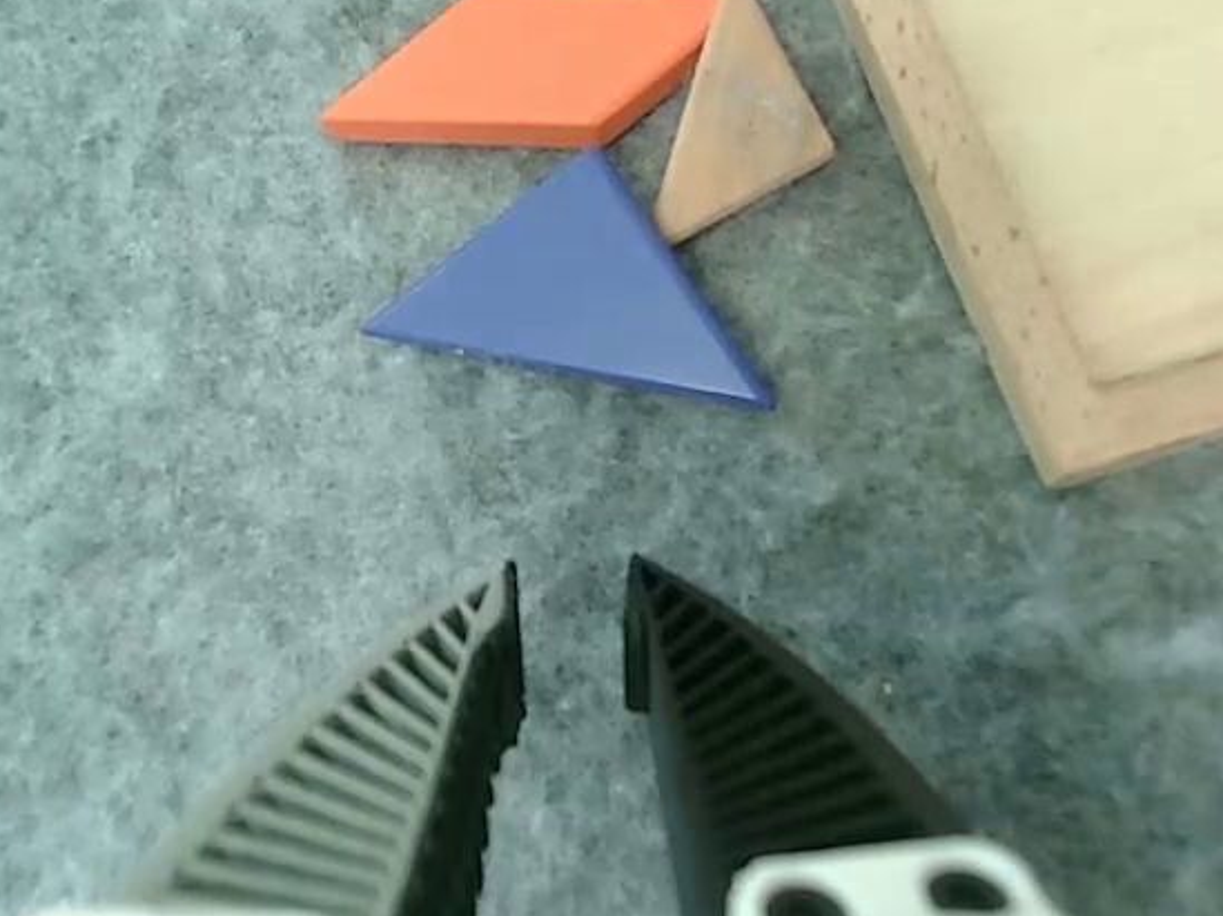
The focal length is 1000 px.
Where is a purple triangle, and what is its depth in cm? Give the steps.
Position in the image: (569, 293)
Edge pixels: (567, 373), (605, 157)
Apparent size = √((605 − 567)² + (373 − 157)²) = 219 px
True size ≈ 3.3 cm
Depth = focal length × true size / apparent size = 1000 × 3.3 / 219 = 15.1 cm
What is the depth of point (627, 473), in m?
0.157
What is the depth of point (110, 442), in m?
0.174
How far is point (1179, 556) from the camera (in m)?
0.142
